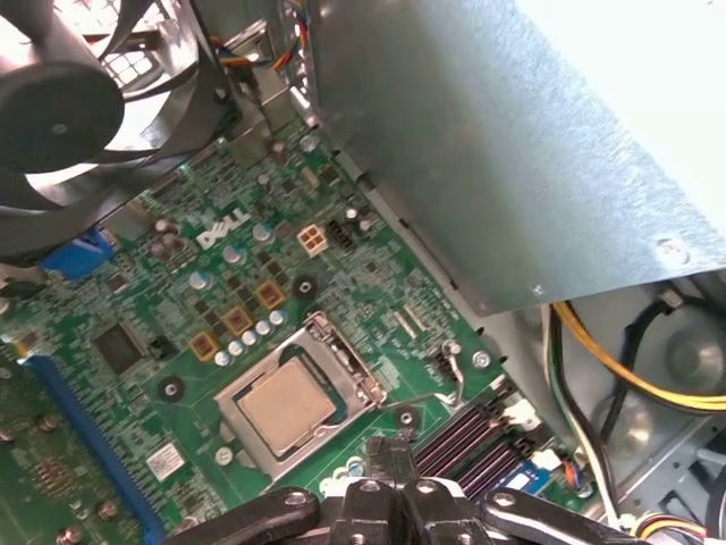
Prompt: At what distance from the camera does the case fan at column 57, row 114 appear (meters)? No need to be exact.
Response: It's 0.11 m away.

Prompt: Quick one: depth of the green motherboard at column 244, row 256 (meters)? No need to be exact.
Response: 0.21 m.

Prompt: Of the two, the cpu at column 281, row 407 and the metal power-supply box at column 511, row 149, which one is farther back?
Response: The cpu, by depth.

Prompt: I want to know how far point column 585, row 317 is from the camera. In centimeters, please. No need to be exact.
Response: It's about 22 cm away.

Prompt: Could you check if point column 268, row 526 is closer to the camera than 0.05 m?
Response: No.

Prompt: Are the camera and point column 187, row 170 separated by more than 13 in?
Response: No.

